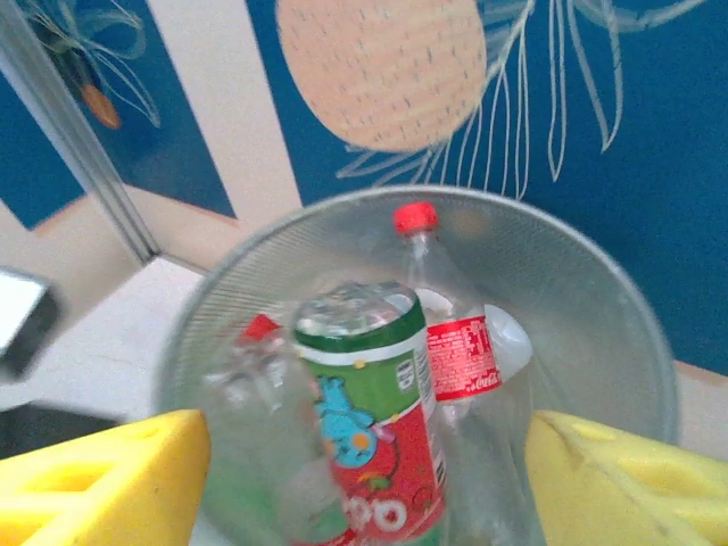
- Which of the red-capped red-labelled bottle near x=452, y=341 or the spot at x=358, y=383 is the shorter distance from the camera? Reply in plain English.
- Looking at the red-capped red-labelled bottle near x=452, y=341 and the spot at x=358, y=383, what sits nearer the lens is the spot at x=358, y=383.
